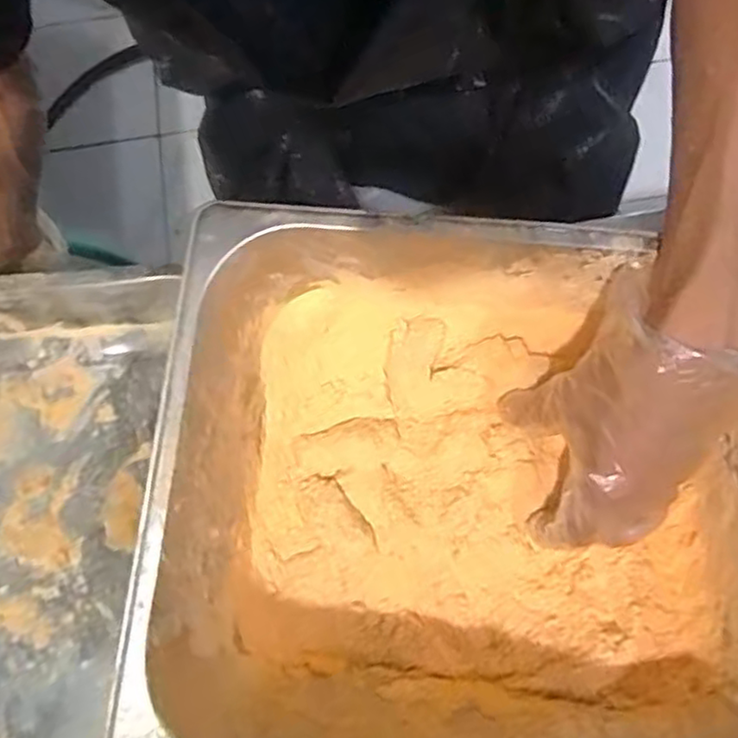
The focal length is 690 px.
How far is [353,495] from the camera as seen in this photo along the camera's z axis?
1.501 feet

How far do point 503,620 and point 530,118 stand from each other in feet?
1.005

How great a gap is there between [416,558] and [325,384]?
0.405 ft

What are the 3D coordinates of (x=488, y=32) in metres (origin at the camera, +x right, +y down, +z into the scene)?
(0.066, -0.187, 0.359)

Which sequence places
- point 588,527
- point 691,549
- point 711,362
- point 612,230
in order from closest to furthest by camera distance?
point 711,362 → point 612,230 → point 588,527 → point 691,549

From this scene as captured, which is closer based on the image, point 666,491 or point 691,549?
point 666,491

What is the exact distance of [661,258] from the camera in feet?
1.046

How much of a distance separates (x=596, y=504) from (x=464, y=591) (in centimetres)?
11.5

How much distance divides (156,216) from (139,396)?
977mm

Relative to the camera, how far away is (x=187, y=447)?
352 mm

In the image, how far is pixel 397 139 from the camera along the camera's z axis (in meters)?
0.413

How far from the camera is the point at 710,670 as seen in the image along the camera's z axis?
0.401 metres

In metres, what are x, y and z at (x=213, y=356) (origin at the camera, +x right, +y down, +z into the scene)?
(-0.080, -0.009, 0.372)

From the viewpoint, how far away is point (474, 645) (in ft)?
1.443

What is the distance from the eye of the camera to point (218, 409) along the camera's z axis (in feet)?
1.255

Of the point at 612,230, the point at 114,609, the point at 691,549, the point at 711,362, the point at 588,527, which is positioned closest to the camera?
the point at 711,362

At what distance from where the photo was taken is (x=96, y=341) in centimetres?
49.5

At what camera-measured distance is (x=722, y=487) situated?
1.324 feet

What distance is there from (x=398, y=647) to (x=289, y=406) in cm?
16.1

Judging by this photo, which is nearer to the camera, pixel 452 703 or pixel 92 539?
pixel 452 703

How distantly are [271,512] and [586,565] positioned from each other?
20.0cm

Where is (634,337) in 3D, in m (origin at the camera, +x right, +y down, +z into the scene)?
(0.129, -0.016, 0.326)
